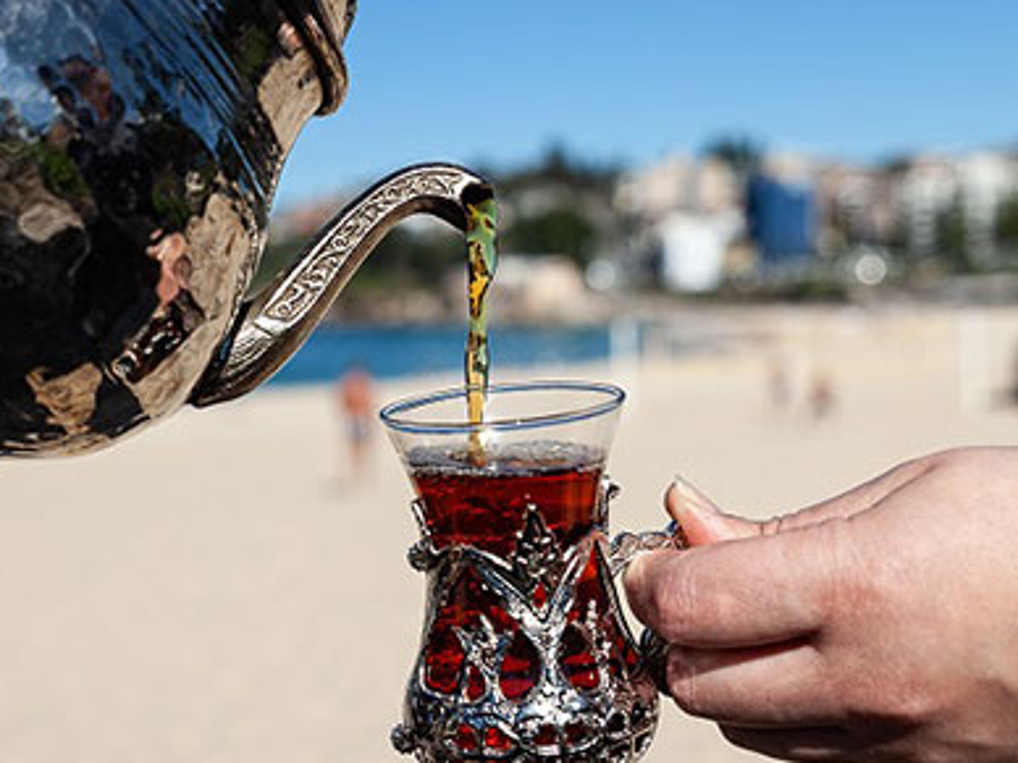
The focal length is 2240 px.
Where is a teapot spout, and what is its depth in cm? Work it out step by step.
Pixel: (329, 273)
Endpoints: (192, 397), (452, 163)
Span in pixels = √((452 - 192)² + (397 - 163)²) = 350 px
True span ≈ 8.6 cm
Distance = focal length · true span / span in pixels = 2240 · 8.6 / 350 = 55.0 cm
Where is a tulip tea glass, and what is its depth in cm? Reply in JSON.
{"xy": [523, 596], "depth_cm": 54.3}
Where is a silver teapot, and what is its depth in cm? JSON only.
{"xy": [30, 106], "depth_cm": 48.8}
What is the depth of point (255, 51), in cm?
51.7
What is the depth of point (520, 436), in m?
0.54
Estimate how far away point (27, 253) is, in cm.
48.7
